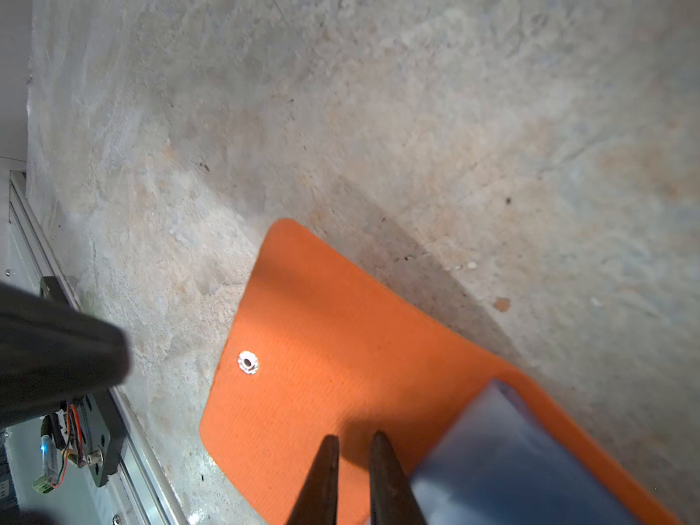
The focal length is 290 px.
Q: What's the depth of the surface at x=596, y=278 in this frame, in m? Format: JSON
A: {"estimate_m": 0.067}
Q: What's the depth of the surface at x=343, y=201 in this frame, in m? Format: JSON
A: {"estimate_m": 0.105}
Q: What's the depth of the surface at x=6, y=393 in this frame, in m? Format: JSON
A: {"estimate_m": 0.061}
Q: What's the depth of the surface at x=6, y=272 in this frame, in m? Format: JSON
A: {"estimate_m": 0.454}
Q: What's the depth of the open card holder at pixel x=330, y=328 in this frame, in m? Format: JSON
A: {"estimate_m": 0.090}
